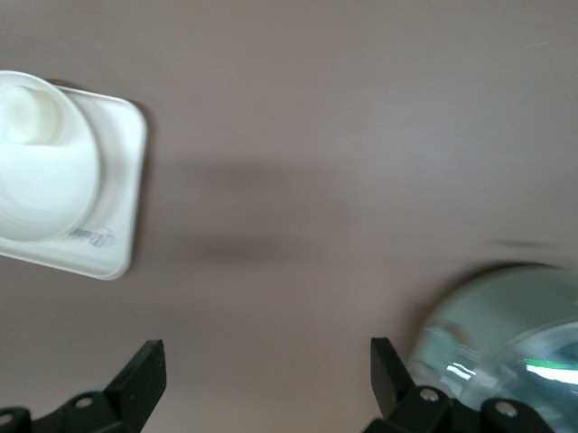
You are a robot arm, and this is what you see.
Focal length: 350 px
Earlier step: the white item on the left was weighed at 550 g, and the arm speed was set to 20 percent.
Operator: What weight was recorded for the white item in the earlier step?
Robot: 550 g
Operator: How far is the point at (x=44, y=163) from the tray at (x=112, y=198)?
Robot: Approx. 95 mm
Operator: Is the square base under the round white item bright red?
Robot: No, the square base is white.
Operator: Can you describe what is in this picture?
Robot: A black two-fingered gripper is above a plain brownish-grey surface, with a white round item on a white square base at the left and a shiny, glassy round object at the lower right.
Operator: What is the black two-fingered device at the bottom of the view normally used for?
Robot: Gripping and holding objects
